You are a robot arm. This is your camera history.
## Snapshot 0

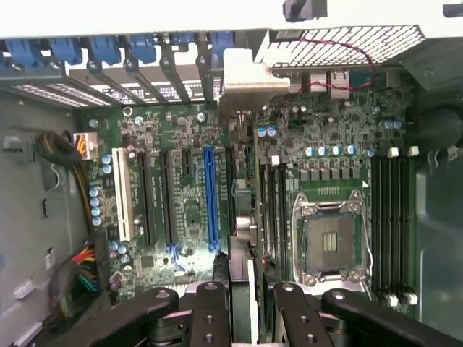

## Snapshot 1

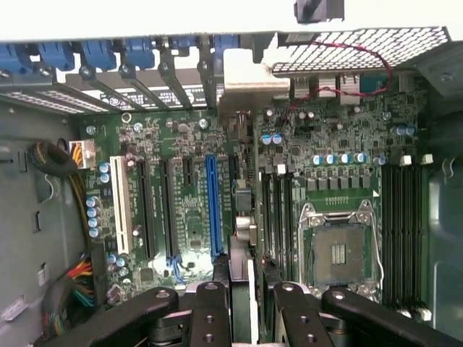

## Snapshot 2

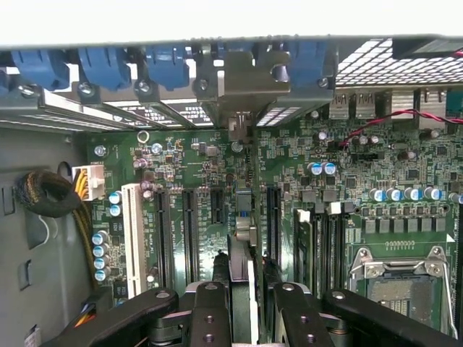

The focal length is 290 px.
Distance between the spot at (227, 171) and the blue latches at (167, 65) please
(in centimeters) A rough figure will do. About 13 centimeters.
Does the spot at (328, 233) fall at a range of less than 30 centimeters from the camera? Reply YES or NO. YES.
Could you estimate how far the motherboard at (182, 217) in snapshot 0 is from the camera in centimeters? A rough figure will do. About 28 centimeters.
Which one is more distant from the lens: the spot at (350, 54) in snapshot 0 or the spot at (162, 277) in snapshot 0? The spot at (162, 277) in snapshot 0.
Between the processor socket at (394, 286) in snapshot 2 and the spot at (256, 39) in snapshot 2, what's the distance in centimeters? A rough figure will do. About 23 centimeters.
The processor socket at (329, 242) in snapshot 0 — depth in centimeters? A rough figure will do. About 28 centimeters.
